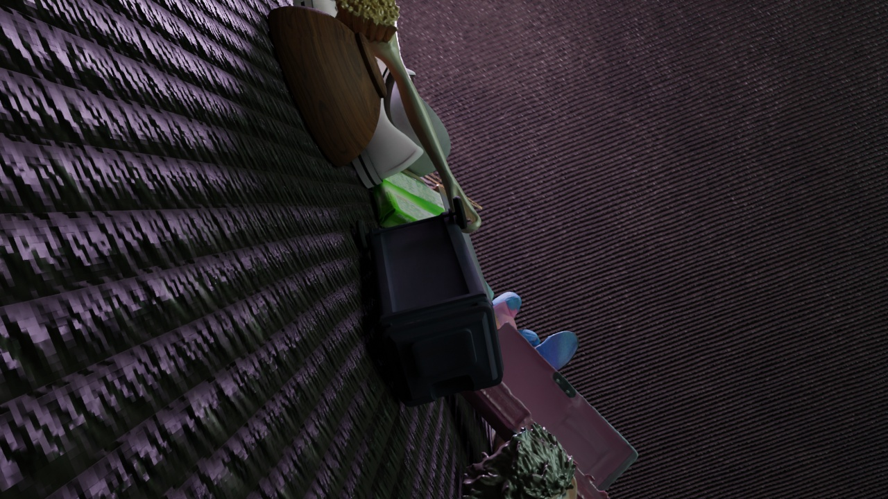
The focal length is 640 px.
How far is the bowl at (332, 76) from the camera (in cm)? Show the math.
Endpoints: (279, 7), (349, 164)
Physical size ≈ 15.5 cm
Apparent size = √((349 - 279)² + (164 - 7)²) = 172 px
Depth = focal length · physical size / apparent size = 640 · 15.5 / 172 = 57.7 cm
